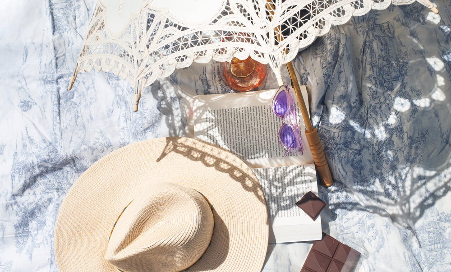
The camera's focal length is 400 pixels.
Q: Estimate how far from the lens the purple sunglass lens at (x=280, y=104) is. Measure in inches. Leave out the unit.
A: 29.5
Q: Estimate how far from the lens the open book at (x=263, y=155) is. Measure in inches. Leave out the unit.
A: 29.9
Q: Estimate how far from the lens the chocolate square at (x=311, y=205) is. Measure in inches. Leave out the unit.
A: 28.4
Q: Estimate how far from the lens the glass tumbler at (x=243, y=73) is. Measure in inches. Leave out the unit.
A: 30.1
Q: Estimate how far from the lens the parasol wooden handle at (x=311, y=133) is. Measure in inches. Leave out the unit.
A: 25.3
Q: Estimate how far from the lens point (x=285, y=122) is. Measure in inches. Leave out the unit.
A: 29.5
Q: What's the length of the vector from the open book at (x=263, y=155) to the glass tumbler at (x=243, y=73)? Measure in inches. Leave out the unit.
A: 6.3
